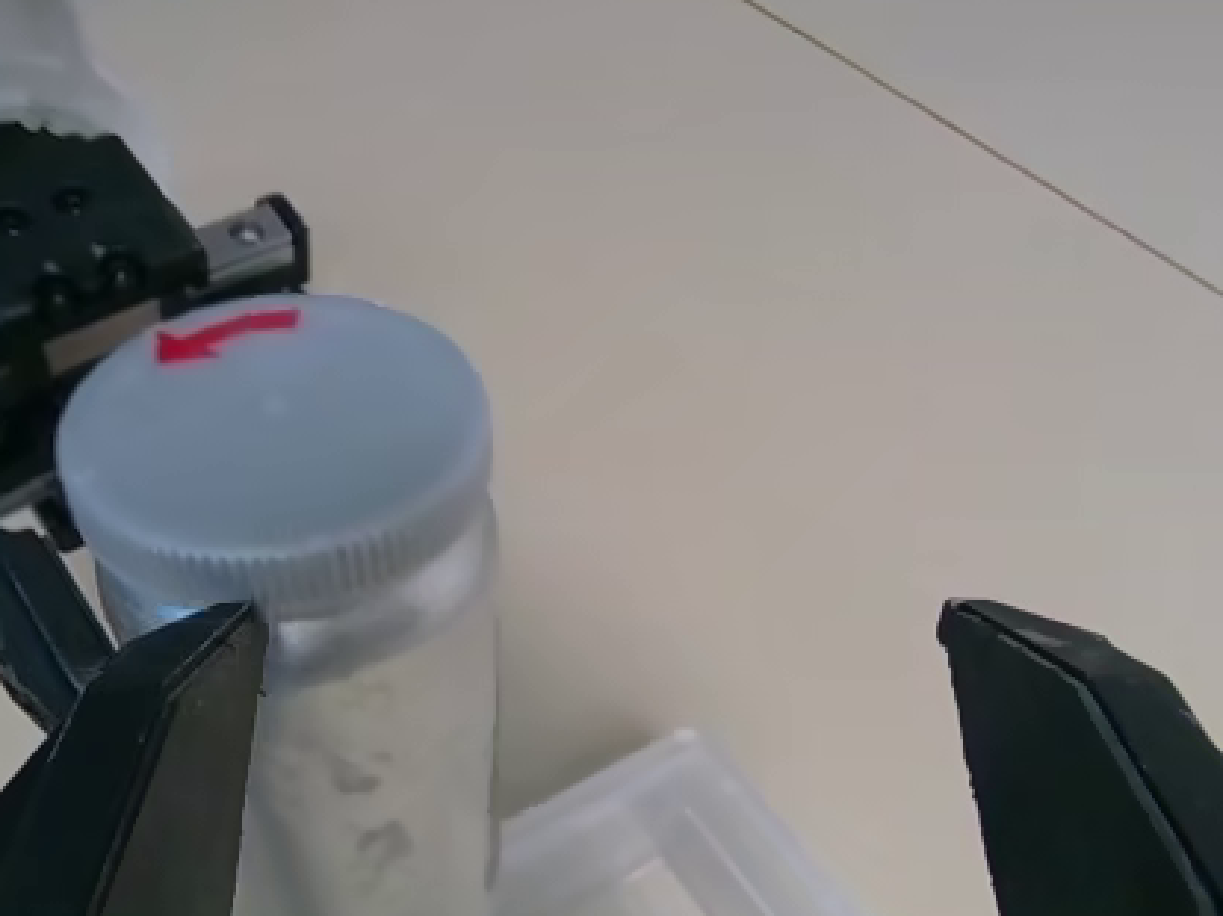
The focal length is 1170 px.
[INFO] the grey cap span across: 0.054 m.
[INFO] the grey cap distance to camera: 0.146 m.
